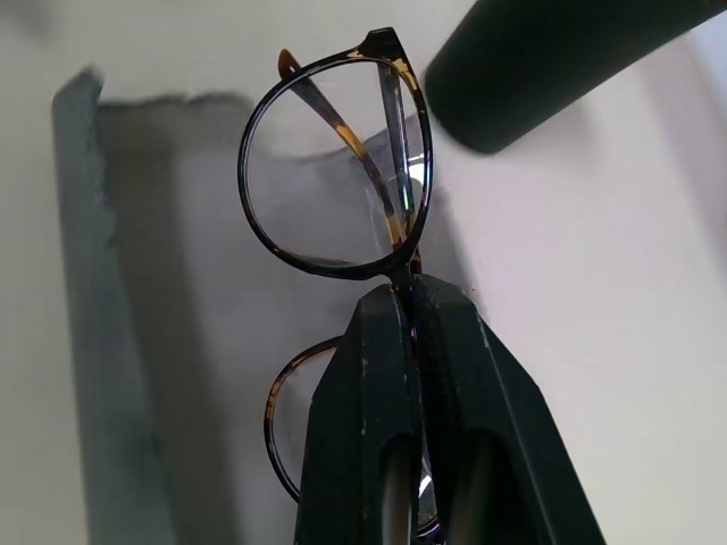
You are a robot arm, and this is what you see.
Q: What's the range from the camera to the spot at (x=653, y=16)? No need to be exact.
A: 15 centimetres
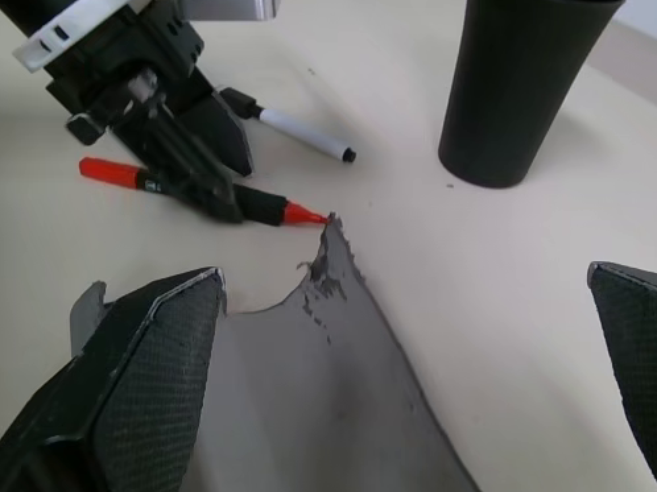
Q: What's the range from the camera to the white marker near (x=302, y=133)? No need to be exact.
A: 34 centimetres
